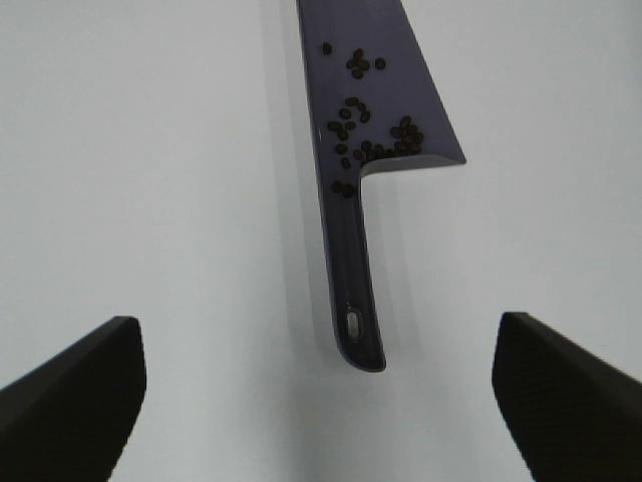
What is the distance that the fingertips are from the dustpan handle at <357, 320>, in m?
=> 0.213
